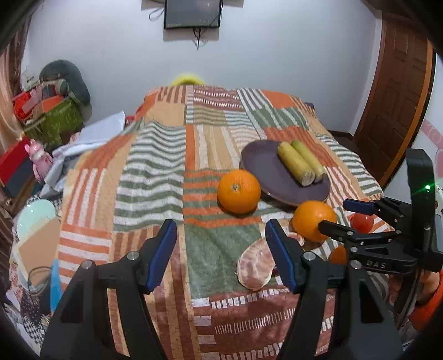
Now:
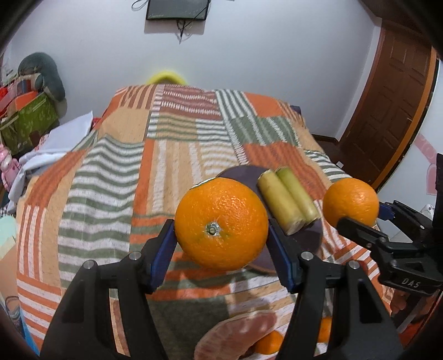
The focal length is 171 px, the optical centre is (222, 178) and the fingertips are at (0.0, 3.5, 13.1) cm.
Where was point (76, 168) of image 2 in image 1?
[130, 143]
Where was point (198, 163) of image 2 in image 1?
[230, 139]
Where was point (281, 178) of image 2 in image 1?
[294, 147]
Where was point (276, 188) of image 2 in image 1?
[291, 152]
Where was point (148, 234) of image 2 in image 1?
[197, 183]
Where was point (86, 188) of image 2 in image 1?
[144, 153]
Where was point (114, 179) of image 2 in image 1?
[165, 149]
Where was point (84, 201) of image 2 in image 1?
[143, 161]
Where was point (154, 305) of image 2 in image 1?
[203, 230]
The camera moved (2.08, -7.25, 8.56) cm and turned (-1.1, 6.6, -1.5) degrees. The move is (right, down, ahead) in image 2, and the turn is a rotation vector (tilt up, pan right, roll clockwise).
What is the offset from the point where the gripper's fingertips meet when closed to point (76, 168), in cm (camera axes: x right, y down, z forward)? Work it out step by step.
In image 1: (130, 143)
Lens distortion: too large to triangulate
Estimated depth ≈ 21.0 cm
Right of the camera ≈ -24.7 cm
Down from the camera ≈ -1.7 cm
Offset = (right, down, depth) − fingertips = (-24.7, -1.7, 21.0) − (0.0, 3.5, 13.1) = (-24.7, -5.2, 7.9) cm
If I closed now, would that point be between the fingertips? no
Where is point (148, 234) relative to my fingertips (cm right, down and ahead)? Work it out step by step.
In image 1: (197, 183)
Lens distortion: too large to triangulate
Estimated depth ≈ 19.5 cm
Right of the camera ≈ -9.5 cm
Down from the camera ≈ 7.1 cm
Offset = (right, down, depth) − fingertips = (-9.5, 7.1, 19.5) − (0.0, 3.5, 13.1) = (-9.5, 3.6, 6.4) cm
If I closed now, would that point be between the fingertips? no
